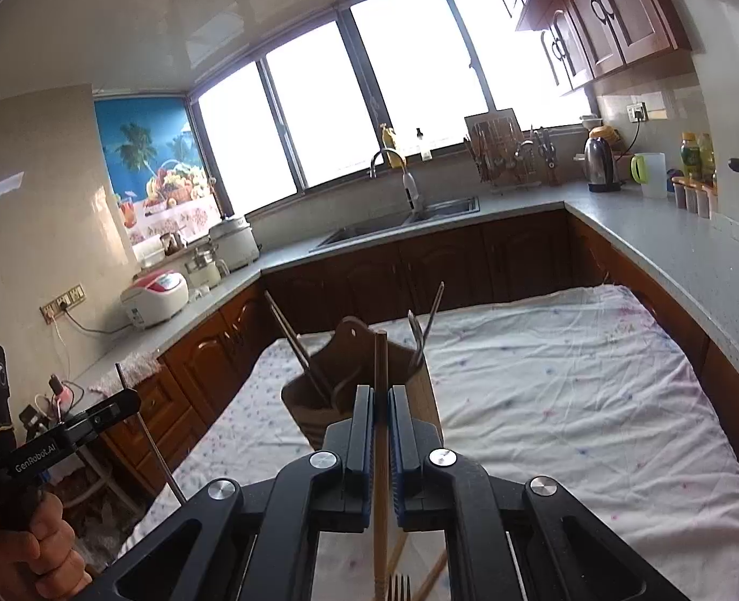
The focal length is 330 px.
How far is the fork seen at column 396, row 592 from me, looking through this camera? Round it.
approx. 21 centimeters

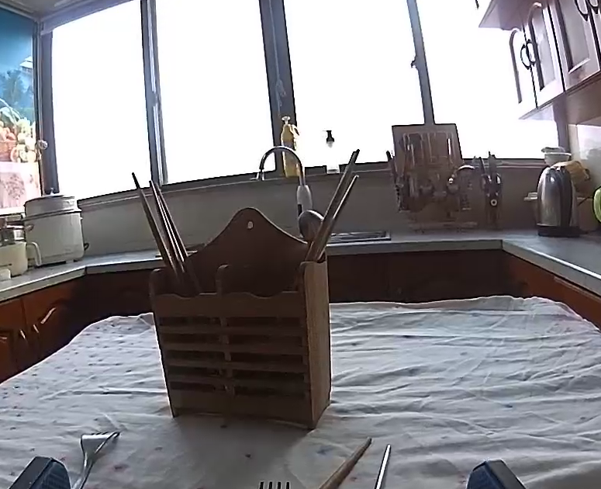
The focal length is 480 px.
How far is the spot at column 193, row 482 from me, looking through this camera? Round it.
approx. 30 centimeters

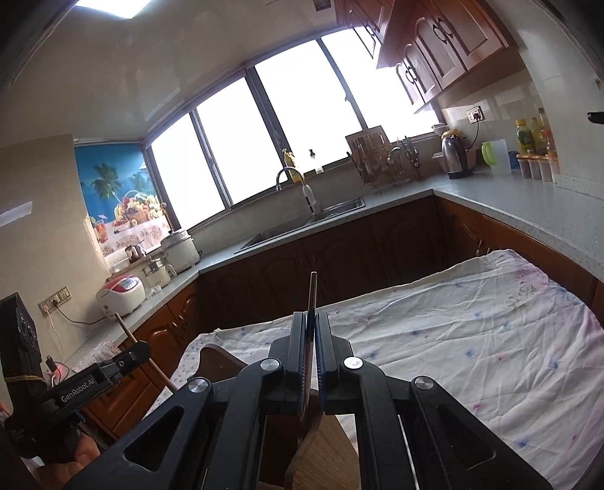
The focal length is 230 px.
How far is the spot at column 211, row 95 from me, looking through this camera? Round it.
approx. 160 centimeters

